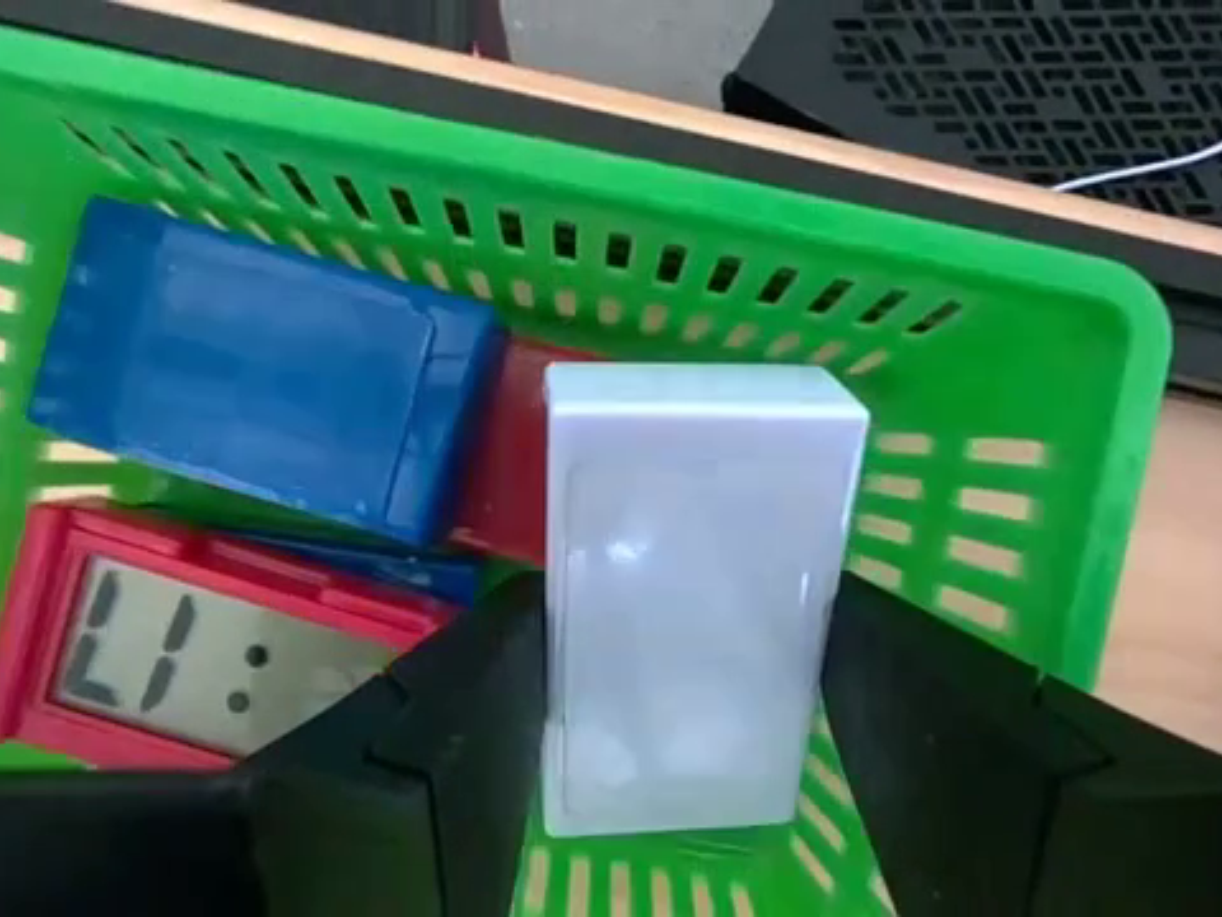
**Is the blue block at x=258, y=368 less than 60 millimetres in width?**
yes

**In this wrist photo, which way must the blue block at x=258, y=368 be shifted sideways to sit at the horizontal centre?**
right

